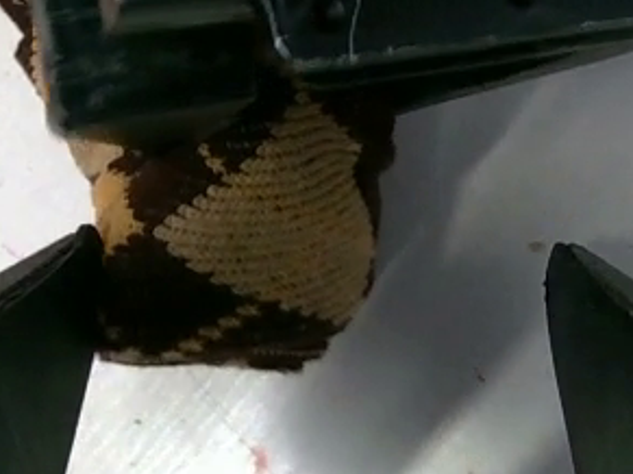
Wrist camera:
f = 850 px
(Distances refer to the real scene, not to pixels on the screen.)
Input: How far is the spot at pixel (33, 455) located from the spot at pixel (236, 48)?
Output: approximately 2.7 inches
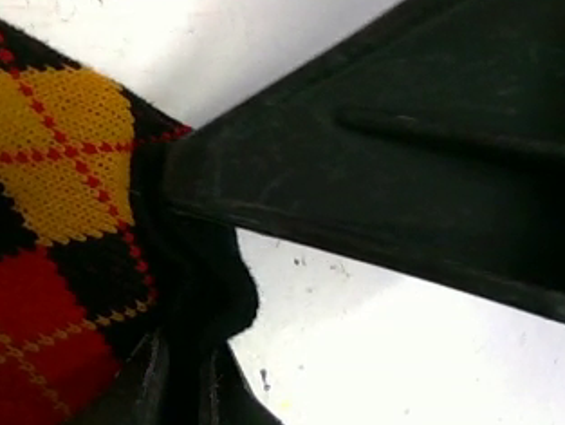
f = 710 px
Input: How far is the spot at pixel (401, 292) located from the spot at pixel (287, 415)?
Output: approximately 2.6 inches
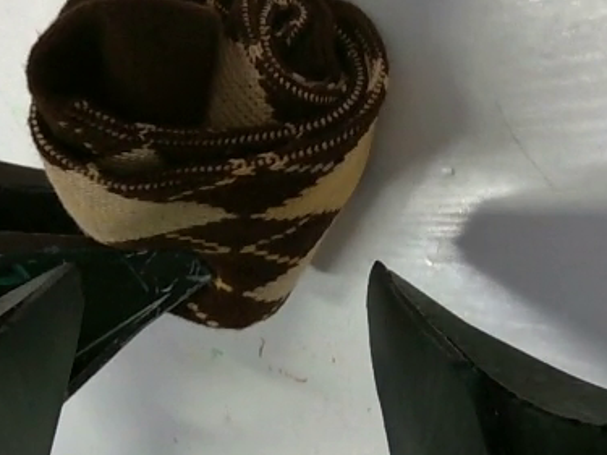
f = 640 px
Input: How far is the spot at pixel (321, 297) located from the spot at pixel (57, 446)?
Output: approximately 13.7 inches
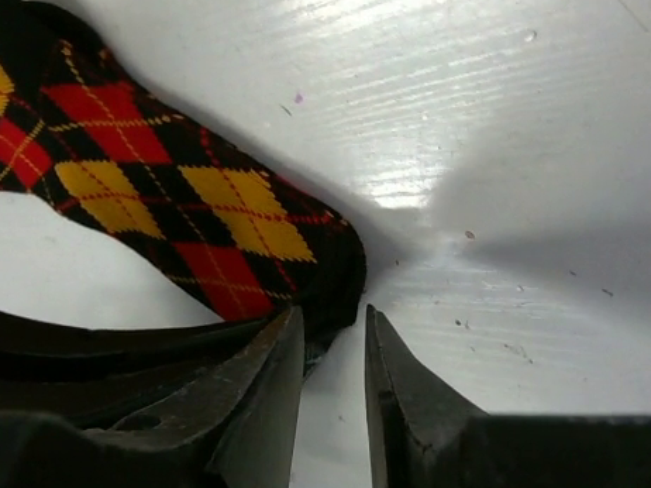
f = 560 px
Input: How far is the spot at pixel (147, 120) located from the spot at pixel (150, 38)?
Output: approximately 1.1 inches
